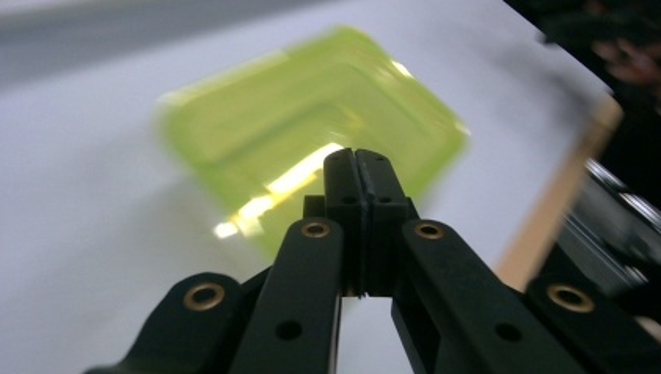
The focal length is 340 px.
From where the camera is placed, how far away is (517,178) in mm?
284

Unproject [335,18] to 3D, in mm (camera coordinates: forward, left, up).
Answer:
(313, -4, 156)

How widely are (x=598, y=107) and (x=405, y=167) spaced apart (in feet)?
1.039

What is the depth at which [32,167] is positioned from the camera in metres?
0.166

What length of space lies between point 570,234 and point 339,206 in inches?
52.42

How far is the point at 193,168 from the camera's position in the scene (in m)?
0.193

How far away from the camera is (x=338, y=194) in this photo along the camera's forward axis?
0.091 meters

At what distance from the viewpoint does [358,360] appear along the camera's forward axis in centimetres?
16.8

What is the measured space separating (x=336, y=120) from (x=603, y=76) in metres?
0.404

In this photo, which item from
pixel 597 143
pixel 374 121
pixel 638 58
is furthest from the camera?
pixel 597 143

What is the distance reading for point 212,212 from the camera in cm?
18.4

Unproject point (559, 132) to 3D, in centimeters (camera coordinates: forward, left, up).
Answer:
(34.3, -23.2, 5.5)

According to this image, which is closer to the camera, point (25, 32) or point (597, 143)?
point (25, 32)

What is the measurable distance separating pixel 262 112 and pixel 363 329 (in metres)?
0.149

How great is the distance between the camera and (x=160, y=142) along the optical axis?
0.640ft

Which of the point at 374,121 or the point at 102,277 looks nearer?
the point at 102,277

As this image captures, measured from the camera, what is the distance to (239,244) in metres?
0.180

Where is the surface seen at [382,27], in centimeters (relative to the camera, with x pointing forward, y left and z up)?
(33.0, -5.0, 15.5)

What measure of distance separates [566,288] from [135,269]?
16.6cm

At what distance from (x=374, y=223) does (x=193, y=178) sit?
13.8 cm

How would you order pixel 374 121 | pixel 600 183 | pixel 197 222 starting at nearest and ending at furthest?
pixel 197 222
pixel 374 121
pixel 600 183

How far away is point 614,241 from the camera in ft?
3.912

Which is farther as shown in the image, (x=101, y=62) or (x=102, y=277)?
(x=101, y=62)
